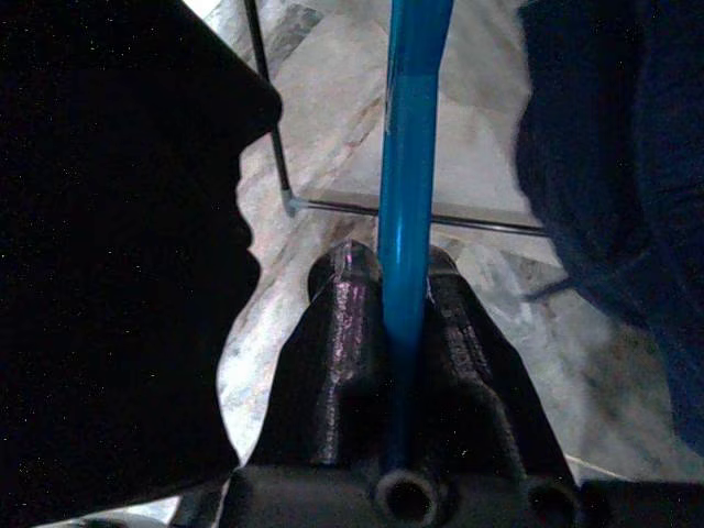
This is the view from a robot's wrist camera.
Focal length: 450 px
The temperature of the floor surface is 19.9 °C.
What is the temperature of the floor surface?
19.9 °C

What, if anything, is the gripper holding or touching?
A long, glossy blue object

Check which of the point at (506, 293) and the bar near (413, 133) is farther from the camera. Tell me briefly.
the point at (506, 293)

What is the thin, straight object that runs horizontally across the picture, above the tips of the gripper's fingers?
A thin metal bar

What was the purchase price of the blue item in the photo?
The price of the blue item cannot be determined from the photo.

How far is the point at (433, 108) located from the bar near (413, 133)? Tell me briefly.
About 0.005 m.

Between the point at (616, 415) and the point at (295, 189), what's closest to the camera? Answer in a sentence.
That's the point at (616, 415).

